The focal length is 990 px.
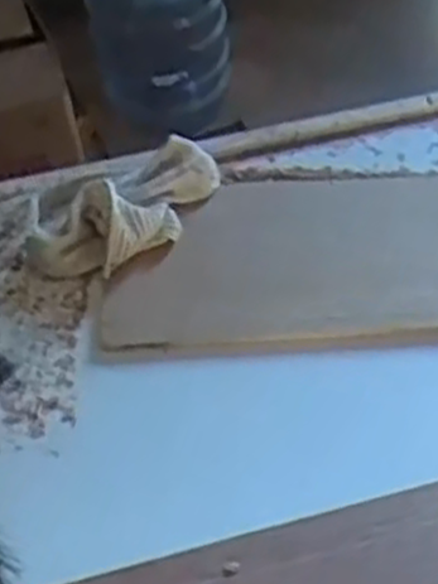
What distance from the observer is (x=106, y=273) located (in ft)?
2.85

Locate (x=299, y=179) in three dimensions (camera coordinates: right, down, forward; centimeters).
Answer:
(7.6, -10.4, 93.4)

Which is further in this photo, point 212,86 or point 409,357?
point 212,86

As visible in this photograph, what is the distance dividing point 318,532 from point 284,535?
14 millimetres

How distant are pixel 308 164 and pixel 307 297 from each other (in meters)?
0.16

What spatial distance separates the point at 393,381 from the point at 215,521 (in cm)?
18.3

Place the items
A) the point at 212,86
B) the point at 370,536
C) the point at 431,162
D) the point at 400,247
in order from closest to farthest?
the point at 370,536 < the point at 400,247 < the point at 431,162 < the point at 212,86

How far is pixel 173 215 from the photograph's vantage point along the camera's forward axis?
0.88 meters

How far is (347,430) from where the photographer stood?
0.78m

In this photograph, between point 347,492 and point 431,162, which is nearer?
point 347,492

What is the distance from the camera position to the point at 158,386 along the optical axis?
0.80 metres

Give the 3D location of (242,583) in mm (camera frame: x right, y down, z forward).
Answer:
(9, 115, 385)

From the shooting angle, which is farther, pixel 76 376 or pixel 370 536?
pixel 76 376

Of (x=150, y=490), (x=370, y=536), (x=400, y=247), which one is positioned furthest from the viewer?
(x=400, y=247)

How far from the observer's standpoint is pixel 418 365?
79.7 cm

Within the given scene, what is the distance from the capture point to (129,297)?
0.85 m

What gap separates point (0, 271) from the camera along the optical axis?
0.88 meters

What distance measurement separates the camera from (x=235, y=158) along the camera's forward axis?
0.95 m

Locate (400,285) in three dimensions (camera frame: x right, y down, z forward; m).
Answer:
(0.156, -0.005, 0.845)

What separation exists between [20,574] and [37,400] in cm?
14.8

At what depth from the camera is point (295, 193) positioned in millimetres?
909

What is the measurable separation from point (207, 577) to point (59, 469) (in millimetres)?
386
